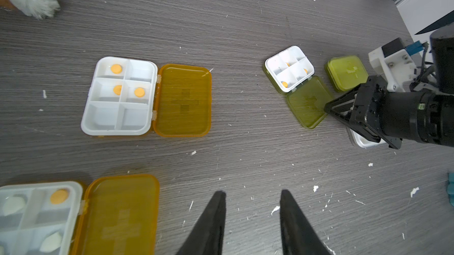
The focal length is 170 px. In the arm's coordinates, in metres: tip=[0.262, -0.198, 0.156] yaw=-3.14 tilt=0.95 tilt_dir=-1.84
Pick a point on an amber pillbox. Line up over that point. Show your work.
Amber pillbox: at (119, 94)
Going straight down, the gripper lands at: (209, 194)
Offset right in the image: about -0.121 m
Offset up in the image: about 0.106 m
Image right, in the arm's axes = (cos(yaw), sin(yaw)) = (cos(-3.14), sin(-3.14)) = (-1.000, -0.002)
Image up, in the arm's axes = (-sin(yaw), cos(yaw)) = (0.002, -1.000)
Move = offset right * image right + offset up * image up = -0.121 * (-1.000, -0.002) + 0.106 * (0.002, -1.000) = (0.121, -0.106) m
Target = tip + move = (0.262, -0.198) + (0.121, -0.106) = (0.383, -0.304) m
Distance to move = sqrt(0.121^2 + (-0.106)^2) = 0.161 m
Already lined up (within 0.02 m)? 0.161 >= 0.02, so no
